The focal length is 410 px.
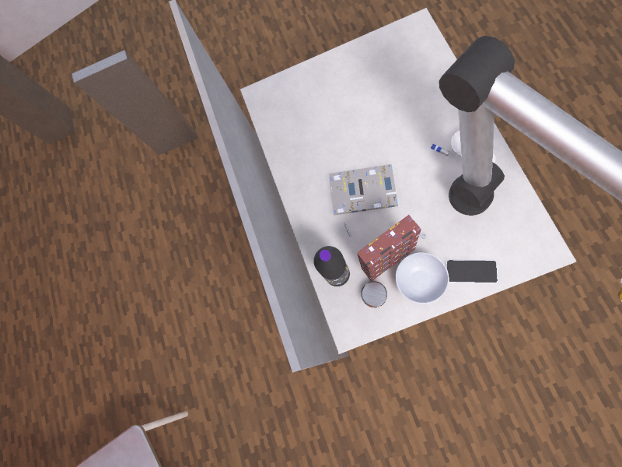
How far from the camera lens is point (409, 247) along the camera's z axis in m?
1.289

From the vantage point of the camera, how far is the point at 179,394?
2241mm

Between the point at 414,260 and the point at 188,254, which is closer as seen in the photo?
the point at 414,260

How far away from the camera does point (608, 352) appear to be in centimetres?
195.1

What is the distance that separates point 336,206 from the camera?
1.471 m

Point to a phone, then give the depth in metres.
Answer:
(472, 271), 1.344 metres

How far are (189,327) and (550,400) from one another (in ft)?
6.132

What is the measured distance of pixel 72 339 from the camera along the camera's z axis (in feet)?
7.975

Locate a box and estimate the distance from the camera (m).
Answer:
(389,247), 1.156 m

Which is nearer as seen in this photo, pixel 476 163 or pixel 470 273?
pixel 476 163

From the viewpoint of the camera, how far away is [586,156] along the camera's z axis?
0.887 metres

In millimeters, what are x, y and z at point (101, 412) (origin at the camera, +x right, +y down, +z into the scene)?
(-1161, 993, 2288)

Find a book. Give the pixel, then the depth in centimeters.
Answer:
(363, 190), 147.0 centimeters

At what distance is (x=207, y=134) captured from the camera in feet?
8.667

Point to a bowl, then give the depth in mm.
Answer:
(422, 278), 1369 mm

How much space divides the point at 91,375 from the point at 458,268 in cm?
212.0

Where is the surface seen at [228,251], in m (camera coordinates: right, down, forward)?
(-0.479, 0.102, 2.409)

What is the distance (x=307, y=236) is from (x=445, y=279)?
0.491 meters

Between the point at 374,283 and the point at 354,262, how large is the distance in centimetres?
10.9

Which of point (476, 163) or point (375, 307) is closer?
point (476, 163)

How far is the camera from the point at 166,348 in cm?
232.1
